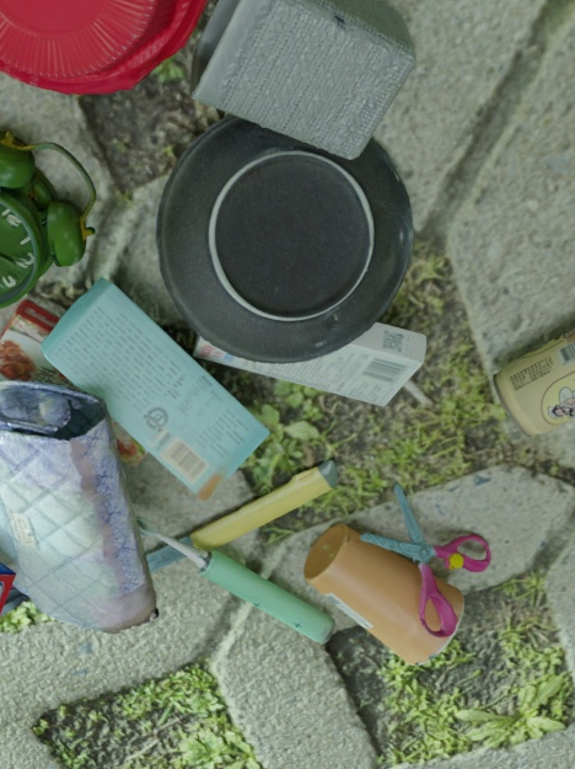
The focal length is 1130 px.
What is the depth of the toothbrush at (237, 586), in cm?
99.2
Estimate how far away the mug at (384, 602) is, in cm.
96.6
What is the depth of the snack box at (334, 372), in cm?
83.6
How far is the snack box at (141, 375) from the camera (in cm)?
85.6
